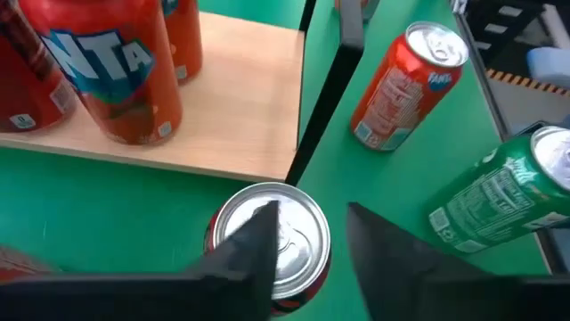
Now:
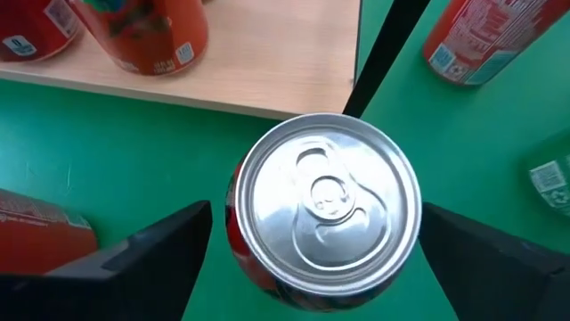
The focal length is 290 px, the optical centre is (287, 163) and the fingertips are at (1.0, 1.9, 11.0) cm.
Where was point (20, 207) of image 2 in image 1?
[17, 257]
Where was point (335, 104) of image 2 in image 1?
[281, 167]
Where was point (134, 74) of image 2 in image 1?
[120, 143]
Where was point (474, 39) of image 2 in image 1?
[381, 120]
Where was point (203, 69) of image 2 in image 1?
[177, 139]
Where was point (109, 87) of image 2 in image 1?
[97, 154]
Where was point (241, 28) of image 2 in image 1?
[208, 106]
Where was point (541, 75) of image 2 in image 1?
[433, 143]
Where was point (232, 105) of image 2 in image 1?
[199, 168]
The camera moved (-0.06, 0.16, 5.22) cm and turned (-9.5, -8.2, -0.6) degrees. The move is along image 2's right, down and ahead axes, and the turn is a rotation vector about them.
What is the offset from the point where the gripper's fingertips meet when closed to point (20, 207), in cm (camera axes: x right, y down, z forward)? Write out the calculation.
Match in image 1: (17, 257)
Lens distortion: small
Corrected for the turn = (17, 257) rotated by (9.5, 8.2, 0.6) degrees = (93, 197)
Shift in x = 93 - 20 = 73 px
Pixels from centre = 93 - 287 = -194 px
Depth = (focal length * move right - pixels from centre * move ahead) / shift = (290 * (-0.06) - (-194) * 5.22) / 73 = (-17.4 - (-1012.68)) / 73 = 995.28 / 73 = 13.6 cm
Right of the camera ~ -12.7 cm
Down from the camera ~ 2.1 cm
From the fingertips = (right, down, depth) - fingertips = (-12.7, 2.1, 13.6) - (1.0, 1.9, 11.0) = (-13.7, 0.2, 2.6) cm
Between the fingers? no
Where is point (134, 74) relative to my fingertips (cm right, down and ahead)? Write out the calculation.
Match in image 1: (120, 143)
Lens distortion: small
Corrected for the turn = (120, 143) rotated by (9.5, 8.2, 0.6) degrees = (169, 95)
Shift in x = 169 - 134 = 35 px
Pixels from centre = 169 - 287 = -118 px
Depth = (focal length * move right - pixels from centre * move ahead) / shift = (290 * (-0.06) - (-118) * 5.22) / 35 = (-17.4 - (-615.96)) / 35 = 598.56 / 35 = 17.1 cm
Right of the camera ~ -9.2 cm
Down from the camera ~ -5.3 cm
From the fingertips = (right, down, depth) - fingertips = (-9.2, -5.3, 17.1) - (1.0, 1.9, 11.0) = (-10.2, -7.2, 6.1) cm
Between the fingers? no
